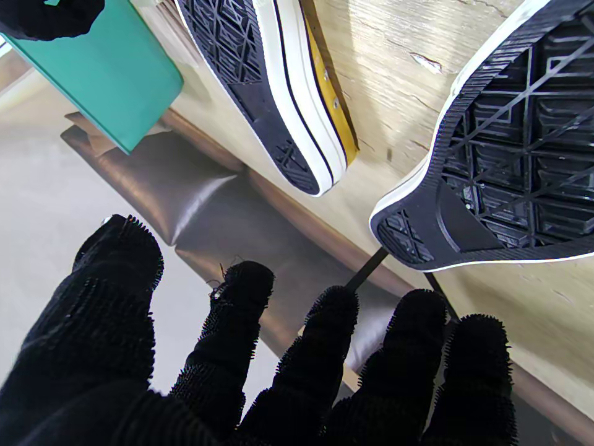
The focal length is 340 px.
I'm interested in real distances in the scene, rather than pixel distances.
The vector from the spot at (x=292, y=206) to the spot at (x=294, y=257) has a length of 3.7 inches.
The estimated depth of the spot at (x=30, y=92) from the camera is 26.5 inches.
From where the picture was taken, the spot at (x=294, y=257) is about 22.9 inches away.
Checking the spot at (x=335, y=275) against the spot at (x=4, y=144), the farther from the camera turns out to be the spot at (x=4, y=144).
